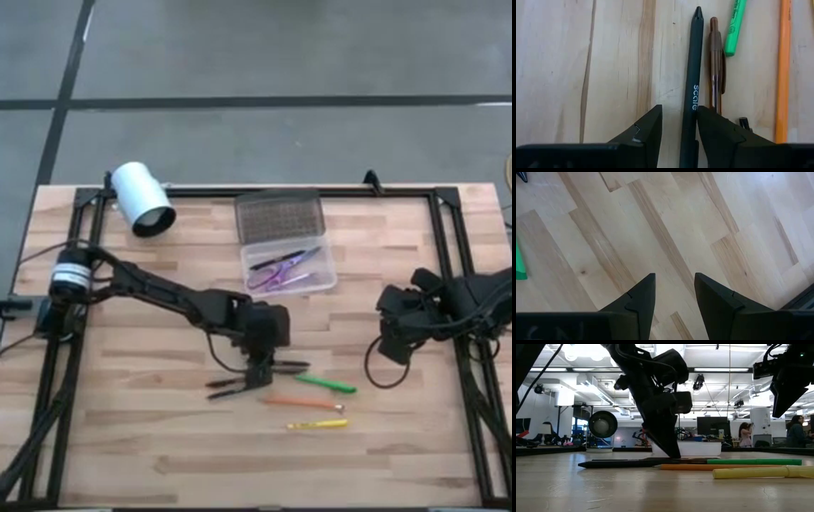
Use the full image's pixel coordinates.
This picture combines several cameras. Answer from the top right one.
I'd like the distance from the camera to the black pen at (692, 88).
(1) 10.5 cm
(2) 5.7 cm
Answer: (1)
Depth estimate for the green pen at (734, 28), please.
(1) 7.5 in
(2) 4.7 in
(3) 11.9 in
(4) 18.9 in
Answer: (2)
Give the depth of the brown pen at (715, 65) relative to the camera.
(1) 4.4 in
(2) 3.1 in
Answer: (1)
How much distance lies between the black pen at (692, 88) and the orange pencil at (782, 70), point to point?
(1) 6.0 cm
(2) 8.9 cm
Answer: (2)
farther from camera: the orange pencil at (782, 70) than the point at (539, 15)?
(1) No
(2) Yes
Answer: (2)
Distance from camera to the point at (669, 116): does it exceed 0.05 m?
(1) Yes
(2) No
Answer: (1)
